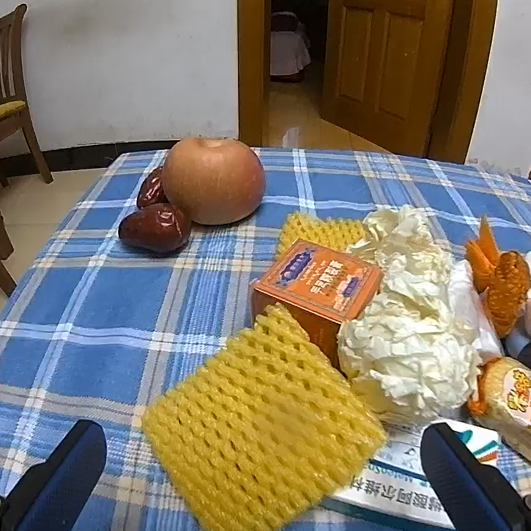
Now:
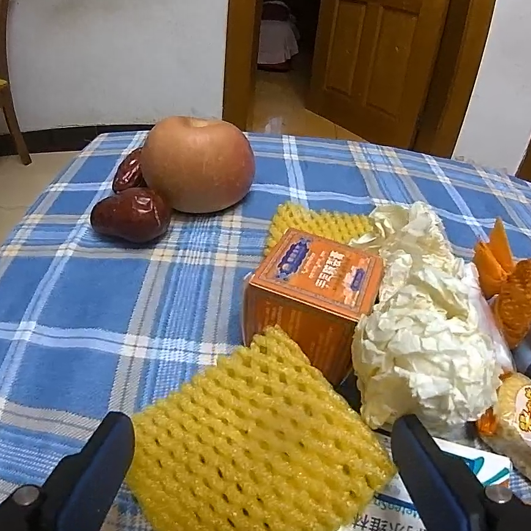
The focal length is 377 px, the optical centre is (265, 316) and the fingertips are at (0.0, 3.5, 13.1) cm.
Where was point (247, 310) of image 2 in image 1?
[254, 311]
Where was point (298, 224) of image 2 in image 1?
[305, 232]
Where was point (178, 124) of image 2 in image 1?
[194, 145]
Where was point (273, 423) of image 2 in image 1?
[277, 398]
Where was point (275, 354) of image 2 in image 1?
[276, 333]
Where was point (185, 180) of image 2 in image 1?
[202, 195]
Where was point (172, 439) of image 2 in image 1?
[191, 417]
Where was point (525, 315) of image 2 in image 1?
[509, 303]
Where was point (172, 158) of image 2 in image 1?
[189, 176]
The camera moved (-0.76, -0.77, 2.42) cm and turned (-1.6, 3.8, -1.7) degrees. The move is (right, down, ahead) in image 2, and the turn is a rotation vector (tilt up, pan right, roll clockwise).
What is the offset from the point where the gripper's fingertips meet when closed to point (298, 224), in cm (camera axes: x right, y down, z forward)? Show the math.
Same point in image 1: (305, 232)
Lens distortion: small
Without the rotation = (305, 232) rotated by (1.6, -3.8, 1.7) degrees = (283, 222)
Disparity in x = 283 - 298 = -15 px
Pixels from centre = 283 - 265 = 18 px
Depth = (focal length * move right - pixels from centre * move ahead) / disparity = (377 * (-0.76) - 18 * 2.42) / (-15) = (-286.52 - 43.56) / (-15) = -330.08 / (-15) = 22.0 cm
Right of the camera = (x - centre x) * depth / focal length = (298 - 265) * 22.0 / 377 = 1.9 cm
Down from the camera = (y - centre y) * depth / focal length = (224 - 316) * 22.0 / 377 = -5.4 cm
From the fingertips = (right, down, depth) - fingertips = (1.9, -5.4, 22.0) - (0.0, 3.5, 13.1) = (1.9, -8.9, 8.9) cm
Would closing now pinch that exact spot? no
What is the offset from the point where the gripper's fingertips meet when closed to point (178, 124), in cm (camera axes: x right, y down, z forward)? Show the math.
Same point in image 1: (194, 145)
Lens distortion: too large to triangulate
Depth: about 21.1 cm
Right of the camera: about -5.5 cm
Down from the camera: about -12.1 cm
From the fingertips = (right, down, depth) - fingertips = (-5.5, -12.1, 21.1) - (0.0, 3.5, 13.1) = (-5.5, -15.6, 8.0) cm
Would closing now pinch that exact spot? no
